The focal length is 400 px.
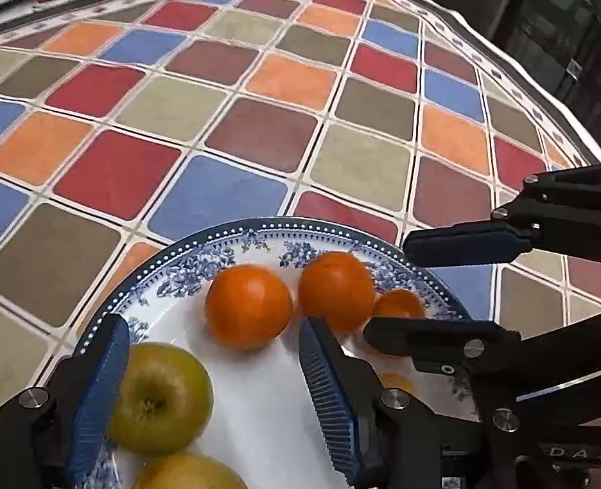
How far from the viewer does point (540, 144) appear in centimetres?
35.6

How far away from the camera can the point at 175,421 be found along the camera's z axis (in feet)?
0.428

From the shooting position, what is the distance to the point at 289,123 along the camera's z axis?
0.946ft

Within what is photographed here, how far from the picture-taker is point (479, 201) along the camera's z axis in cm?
28.4

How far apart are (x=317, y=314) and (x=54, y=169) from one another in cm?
19.7

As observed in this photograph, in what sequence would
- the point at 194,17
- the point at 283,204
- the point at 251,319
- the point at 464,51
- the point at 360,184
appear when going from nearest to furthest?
the point at 251,319 < the point at 283,204 < the point at 360,184 < the point at 194,17 < the point at 464,51

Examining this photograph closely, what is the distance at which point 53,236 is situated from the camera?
20.1 cm

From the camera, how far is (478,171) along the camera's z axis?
303 millimetres

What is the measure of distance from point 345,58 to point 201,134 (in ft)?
0.595

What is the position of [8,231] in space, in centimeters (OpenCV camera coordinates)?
(-17.9, -0.6, 19.5)

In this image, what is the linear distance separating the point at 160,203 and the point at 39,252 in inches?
3.18

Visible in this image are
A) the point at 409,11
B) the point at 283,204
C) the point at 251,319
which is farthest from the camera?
the point at 409,11

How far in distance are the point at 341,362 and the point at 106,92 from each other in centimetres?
28.7

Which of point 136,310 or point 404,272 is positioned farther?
point 404,272

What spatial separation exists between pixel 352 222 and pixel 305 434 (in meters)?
0.130

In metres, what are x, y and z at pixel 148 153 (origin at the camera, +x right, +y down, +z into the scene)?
(-0.102, -0.062, 0.249)

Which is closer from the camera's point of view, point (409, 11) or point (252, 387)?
point (252, 387)

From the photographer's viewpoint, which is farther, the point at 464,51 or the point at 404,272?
the point at 464,51

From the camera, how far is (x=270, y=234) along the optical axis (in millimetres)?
216

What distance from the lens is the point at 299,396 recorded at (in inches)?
7.14

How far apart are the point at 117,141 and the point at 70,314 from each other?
0.434 ft

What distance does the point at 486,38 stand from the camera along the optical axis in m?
0.529

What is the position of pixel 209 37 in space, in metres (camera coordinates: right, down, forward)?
(-0.082, -0.204, 0.344)
